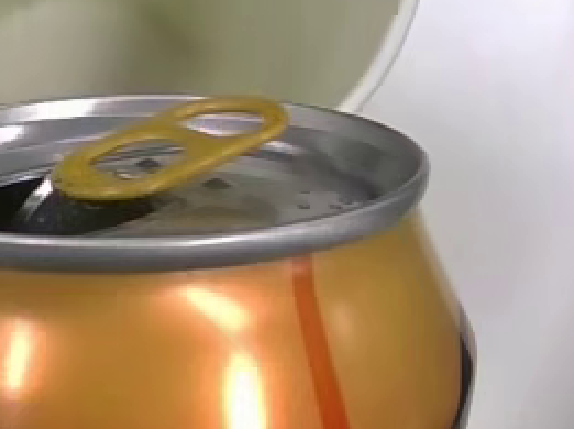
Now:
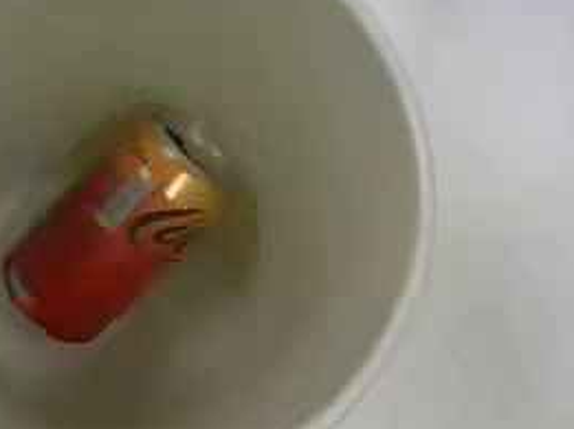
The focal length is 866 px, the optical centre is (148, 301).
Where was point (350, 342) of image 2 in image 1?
[333, 82]
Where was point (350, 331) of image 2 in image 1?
[334, 76]
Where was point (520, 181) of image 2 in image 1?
[509, 40]
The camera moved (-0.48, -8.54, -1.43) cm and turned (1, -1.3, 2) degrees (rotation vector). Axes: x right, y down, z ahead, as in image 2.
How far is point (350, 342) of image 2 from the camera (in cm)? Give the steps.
Match in image 1: (333, 82)
Lens distortion: small
Corrected for the turn = (333, 82) rotated by (-1, 1.3, -2) degrees = (345, 90)
Disparity in y = 90 − 342 = -252 px
Pixels from centre = 90 − 301 = -211 px
Depth = (focal length × move down − pixels from centre × move ahead) ÷ disparity = (866 × (-8.54) − (-211) × (-1.43)) ÷ (-252) = (-7395.64 − 301.73) ÷ (-252) = -7697.37 ÷ (-252) = 30.5 cm
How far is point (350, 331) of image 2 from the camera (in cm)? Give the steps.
Match in image 1: (334, 76)
Lens distortion: small
Corrected for the turn = (334, 76) rotated by (-1, 1.3, -2) degrees = (346, 84)
Disparity in y = 84 − 331 = -247 px
Pixels from centre = 84 − 301 = -217 px
Depth = (focal length × move down − pixels from centre × move ahead) ÷ disparity = (866 × (-8.54) − (-217) × (-1.43)) ÷ (-247) = (-7395.64 − 310.31) ÷ (-247) = -7705.95 ÷ (-247) = 31.2 cm
